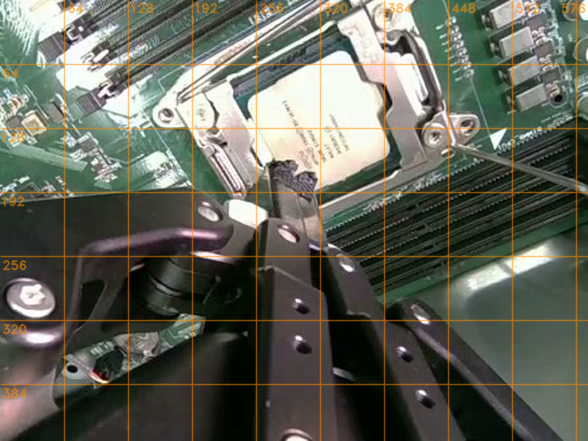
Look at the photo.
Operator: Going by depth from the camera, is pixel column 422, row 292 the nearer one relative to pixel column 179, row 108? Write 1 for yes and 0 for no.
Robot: 0
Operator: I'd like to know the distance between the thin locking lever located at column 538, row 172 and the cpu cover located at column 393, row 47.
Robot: ~62 mm.
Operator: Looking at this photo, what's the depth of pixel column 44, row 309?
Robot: ~69 mm.
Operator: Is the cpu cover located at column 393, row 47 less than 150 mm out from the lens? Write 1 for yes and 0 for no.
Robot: 0
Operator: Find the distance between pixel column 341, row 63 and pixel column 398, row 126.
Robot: ~29 mm.
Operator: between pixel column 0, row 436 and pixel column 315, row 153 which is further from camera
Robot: Pixel column 315, row 153.
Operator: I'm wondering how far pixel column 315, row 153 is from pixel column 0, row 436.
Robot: ~147 mm.
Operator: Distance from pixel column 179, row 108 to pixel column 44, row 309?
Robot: ~126 mm.
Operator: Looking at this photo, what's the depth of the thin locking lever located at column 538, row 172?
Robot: ~179 mm.
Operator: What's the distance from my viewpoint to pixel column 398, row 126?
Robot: ~187 mm.
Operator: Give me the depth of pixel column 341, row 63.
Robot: ~178 mm.
